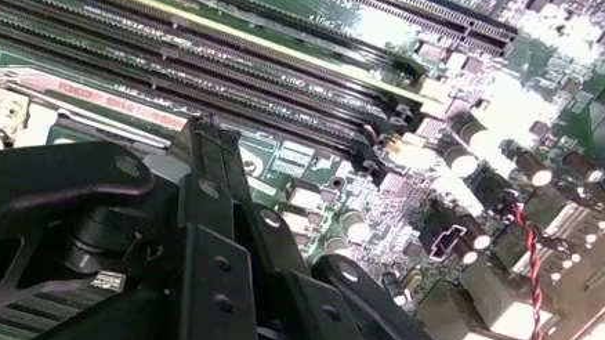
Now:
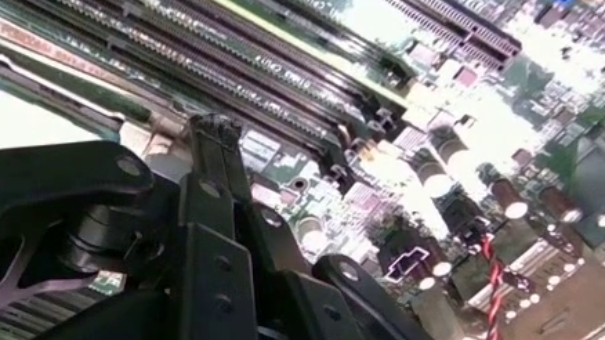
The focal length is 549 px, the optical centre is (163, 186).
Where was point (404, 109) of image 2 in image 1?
[420, 103]
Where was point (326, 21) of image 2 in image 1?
[339, 37]
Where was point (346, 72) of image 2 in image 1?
[362, 79]
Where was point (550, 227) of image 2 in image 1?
[579, 189]
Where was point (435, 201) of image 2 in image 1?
[465, 180]
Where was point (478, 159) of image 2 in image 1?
[499, 137]
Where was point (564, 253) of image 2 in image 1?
[595, 212]
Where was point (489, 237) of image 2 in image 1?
[520, 206]
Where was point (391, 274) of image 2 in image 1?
[435, 253]
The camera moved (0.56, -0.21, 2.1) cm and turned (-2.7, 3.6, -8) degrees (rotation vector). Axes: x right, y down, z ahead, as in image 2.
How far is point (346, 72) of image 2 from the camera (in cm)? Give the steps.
Match in image 1: (362, 79)
Lens distortion: small
Corrected for the turn = (362, 79) rotated by (2.7, -3.6, 8) degrees = (340, 81)
Shift in y = 81 - 72 = 9 px, too small to triangulate
Depth by eye ≈ 14.9 cm
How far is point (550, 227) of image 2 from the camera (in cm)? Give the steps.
Match in image 1: (579, 189)
Lens distortion: too large to triangulate
Depth by eye ≈ 16.8 cm
